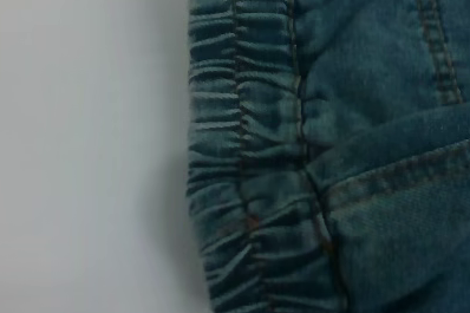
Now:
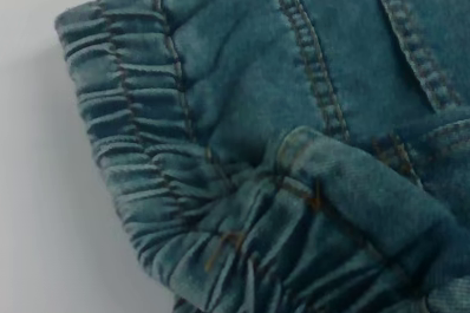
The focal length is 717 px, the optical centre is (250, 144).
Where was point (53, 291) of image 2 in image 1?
[151, 189]
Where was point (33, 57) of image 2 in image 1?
out of view
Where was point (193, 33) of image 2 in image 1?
out of view
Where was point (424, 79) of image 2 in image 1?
out of view
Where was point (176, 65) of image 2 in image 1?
out of view
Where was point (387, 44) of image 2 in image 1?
out of view
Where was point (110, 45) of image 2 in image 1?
out of view
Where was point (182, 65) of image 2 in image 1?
out of view
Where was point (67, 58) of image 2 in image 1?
out of view
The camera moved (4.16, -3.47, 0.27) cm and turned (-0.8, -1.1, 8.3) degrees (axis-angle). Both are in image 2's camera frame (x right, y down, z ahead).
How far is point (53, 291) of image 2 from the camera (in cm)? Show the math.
Match in image 1: (151, 189)
Lens distortion: small
With the camera's turn undone = (151, 189) rotated by (0.8, 1.1, -8.3) degrees = (172, 192)
Shift in x = 172 - 53 = 119 px
Pixels from centre = 172 - 250 = -78 px
Depth = (focal length × move right - pixels from centre × move ahead) / shift = (717 × 4.16 - (-78) × 0.27) / 119 = (2982.72 - (-21.06)) / 119 = 3003.78 / 119 = 25.2 cm
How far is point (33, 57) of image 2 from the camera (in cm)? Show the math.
Match in image 1: out of view, so can't triangulate
Depth ≈ 30.2 cm
